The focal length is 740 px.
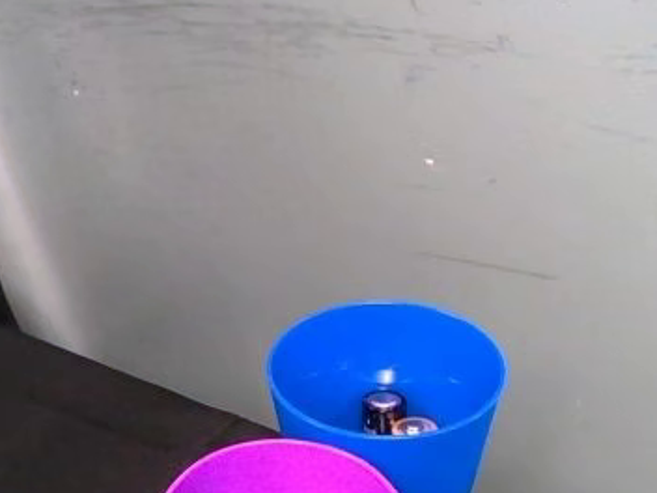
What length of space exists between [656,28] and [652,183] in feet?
0.351

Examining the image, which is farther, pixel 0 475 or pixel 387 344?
pixel 0 475

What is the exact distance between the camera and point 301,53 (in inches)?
25.22

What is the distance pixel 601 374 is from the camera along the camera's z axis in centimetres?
65.3

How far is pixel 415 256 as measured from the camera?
68.4 cm

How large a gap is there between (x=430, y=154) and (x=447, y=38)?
94mm

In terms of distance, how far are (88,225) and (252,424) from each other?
1.825 feet

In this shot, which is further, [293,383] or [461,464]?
[293,383]

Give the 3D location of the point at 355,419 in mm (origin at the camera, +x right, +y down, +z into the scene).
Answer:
(9, 59, 252)

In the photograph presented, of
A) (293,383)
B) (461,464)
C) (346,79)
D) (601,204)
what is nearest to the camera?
(461,464)

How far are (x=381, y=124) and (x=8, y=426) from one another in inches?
15.05

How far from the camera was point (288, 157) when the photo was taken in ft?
2.297

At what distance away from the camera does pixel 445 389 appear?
0.240m

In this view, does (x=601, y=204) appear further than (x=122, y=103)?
No

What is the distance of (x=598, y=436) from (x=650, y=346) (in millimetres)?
114

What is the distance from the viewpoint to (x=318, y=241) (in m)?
0.731

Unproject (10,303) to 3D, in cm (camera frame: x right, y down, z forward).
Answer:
(-46.8, 8.2, 103.0)

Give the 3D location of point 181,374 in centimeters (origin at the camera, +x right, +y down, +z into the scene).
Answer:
(-19.9, 17.4, 97.5)

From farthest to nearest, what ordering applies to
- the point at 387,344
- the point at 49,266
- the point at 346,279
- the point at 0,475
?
the point at 49,266 → the point at 346,279 → the point at 0,475 → the point at 387,344

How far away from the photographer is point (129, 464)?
1.331ft

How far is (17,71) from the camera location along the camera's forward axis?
82.2 cm

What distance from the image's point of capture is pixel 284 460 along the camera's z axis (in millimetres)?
142

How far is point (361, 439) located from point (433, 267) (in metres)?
0.501
